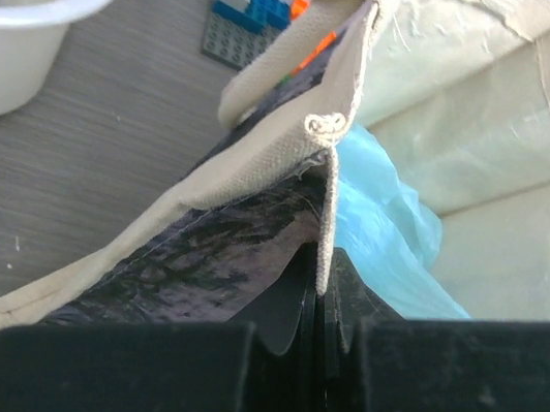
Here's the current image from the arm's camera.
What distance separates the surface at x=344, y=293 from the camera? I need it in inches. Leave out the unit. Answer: 4
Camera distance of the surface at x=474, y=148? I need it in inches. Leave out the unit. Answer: 14
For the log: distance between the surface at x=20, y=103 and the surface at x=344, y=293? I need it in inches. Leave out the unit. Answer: 14
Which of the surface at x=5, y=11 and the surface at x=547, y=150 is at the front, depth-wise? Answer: surface at x=5, y=11
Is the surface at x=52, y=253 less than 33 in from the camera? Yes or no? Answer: Yes
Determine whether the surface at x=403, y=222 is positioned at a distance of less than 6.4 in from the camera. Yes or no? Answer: No
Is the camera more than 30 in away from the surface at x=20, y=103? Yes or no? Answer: No
